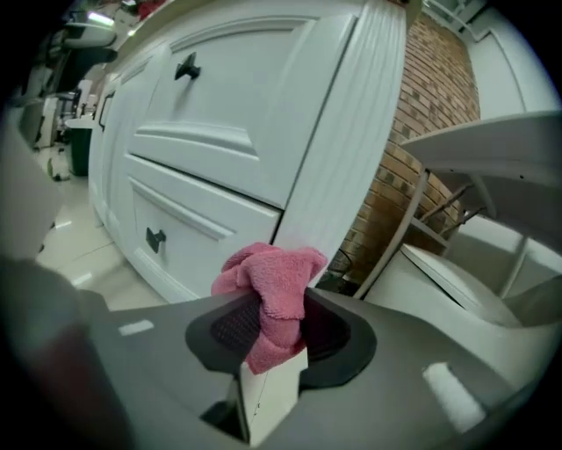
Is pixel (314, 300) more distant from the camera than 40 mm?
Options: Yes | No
Yes

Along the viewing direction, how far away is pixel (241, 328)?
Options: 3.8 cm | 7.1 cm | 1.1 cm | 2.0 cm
7.1 cm

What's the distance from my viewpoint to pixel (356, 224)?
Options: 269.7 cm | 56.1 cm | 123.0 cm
56.1 cm

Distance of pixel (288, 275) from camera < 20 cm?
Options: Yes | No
Yes

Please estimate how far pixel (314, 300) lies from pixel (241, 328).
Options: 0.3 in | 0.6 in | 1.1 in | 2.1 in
2.1 in

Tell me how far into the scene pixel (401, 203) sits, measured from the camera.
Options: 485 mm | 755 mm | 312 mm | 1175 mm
485 mm

